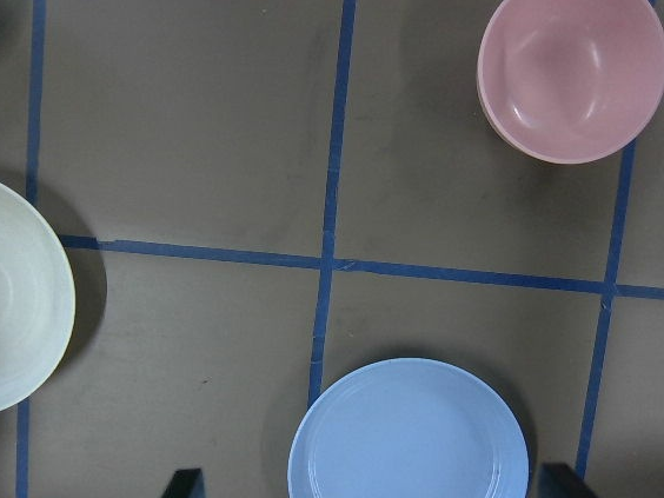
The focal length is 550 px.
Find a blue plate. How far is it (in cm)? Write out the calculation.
Location: (410, 460)
Edges: (290, 460), (528, 460)
Size in the image = 528 - 290 = 238 px
True size ≈ 19.8 cm
Depth = focal length × true size / size in the image = 550 × 19.8 / 238 = 45.8 cm
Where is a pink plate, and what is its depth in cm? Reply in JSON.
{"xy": [572, 70], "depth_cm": 43.2}
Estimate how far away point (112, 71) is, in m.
0.44
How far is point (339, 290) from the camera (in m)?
0.46
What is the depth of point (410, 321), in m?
0.46
